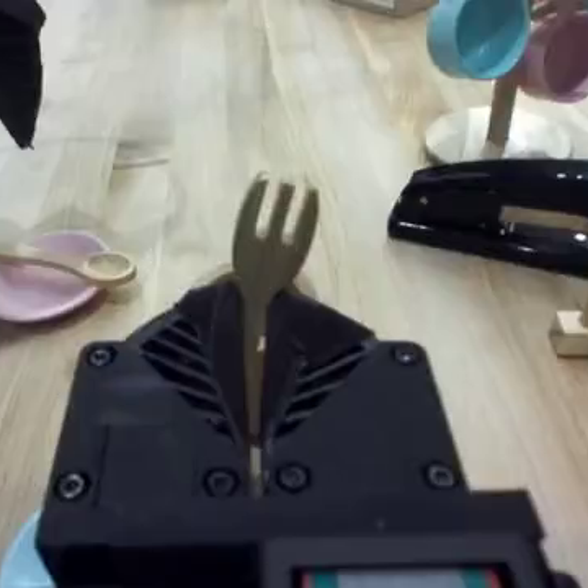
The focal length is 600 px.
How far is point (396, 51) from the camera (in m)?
0.58
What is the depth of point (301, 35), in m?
0.64
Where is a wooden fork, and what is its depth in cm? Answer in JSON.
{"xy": [270, 252], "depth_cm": 18.8}
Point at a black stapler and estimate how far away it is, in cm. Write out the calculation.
Pixel: (531, 213)
Endpoints: (532, 160), (532, 265)
Size in the image = 265 − 160 = 105 px
Physical size ≈ 5.8 cm
Depth = focal length × physical size ÷ size in the image = 600 × 5.8 ÷ 105 = 33.1 cm
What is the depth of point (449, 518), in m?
0.10
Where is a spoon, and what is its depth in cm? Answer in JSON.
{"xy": [106, 270], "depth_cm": 34.7}
